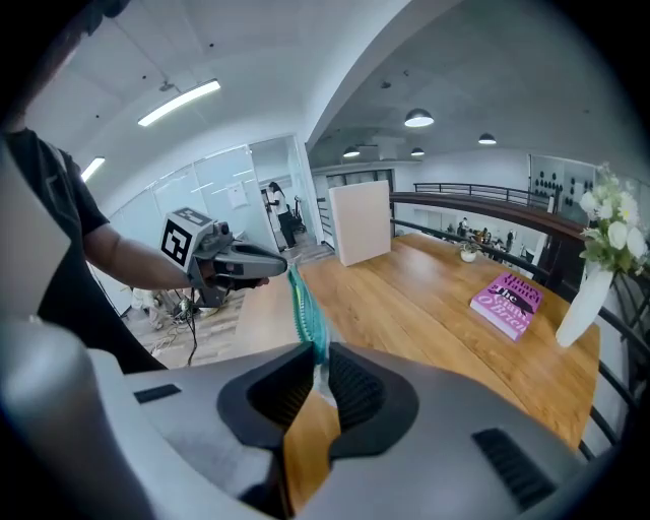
Query: What's the camera's distance to point column 345, row 142, in feet?
Result: 13.8ft
Query: Distance of point column 409, row 272 from the lens, in feet?
Result: 1.7ft
Query: How far does the camera sit from point column 302, row 189, in feet?
Result: 10.4ft
